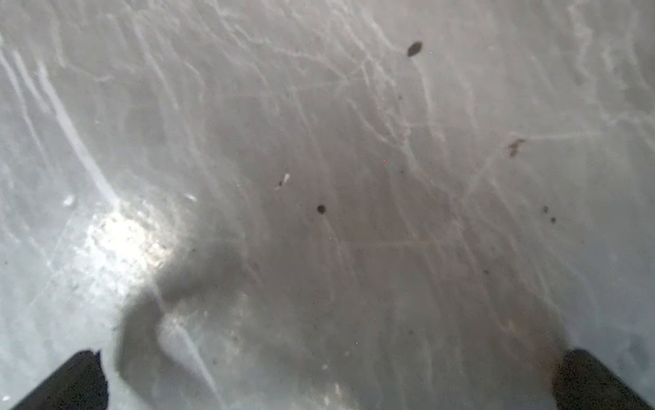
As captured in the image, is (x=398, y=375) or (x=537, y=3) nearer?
(x=537, y=3)

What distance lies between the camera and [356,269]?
10.2cm

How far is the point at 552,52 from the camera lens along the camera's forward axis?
0.087 meters

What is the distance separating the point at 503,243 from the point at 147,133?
0.081m

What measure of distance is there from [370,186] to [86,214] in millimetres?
64

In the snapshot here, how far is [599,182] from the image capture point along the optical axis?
9.3 cm

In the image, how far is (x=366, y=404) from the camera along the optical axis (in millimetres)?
110

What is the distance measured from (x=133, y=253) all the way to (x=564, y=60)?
0.101m

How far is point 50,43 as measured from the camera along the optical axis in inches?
3.75

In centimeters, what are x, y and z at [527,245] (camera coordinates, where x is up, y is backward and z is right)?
(-0.7, -9.8, 4.3)

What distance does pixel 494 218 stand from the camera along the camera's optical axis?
9.7cm

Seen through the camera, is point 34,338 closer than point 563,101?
No

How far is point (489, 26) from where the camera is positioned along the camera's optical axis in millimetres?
87

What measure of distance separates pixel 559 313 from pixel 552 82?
4.7cm

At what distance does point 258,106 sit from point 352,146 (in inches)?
0.86

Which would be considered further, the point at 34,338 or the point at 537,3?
the point at 34,338

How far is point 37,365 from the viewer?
0.376 ft

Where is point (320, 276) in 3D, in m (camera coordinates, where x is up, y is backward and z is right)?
(-0.014, -0.104, -0.002)

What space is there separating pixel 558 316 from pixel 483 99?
0.047m

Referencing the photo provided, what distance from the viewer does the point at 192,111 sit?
0.096 meters

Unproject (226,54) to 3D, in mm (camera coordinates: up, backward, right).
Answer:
(31, -93, -22)
